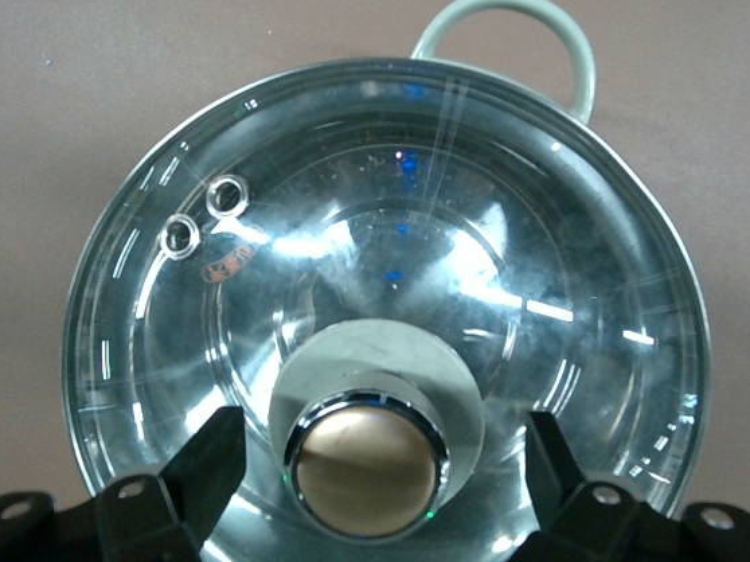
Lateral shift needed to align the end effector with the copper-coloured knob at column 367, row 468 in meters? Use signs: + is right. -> -0.003
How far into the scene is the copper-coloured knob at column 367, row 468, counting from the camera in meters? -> 0.136
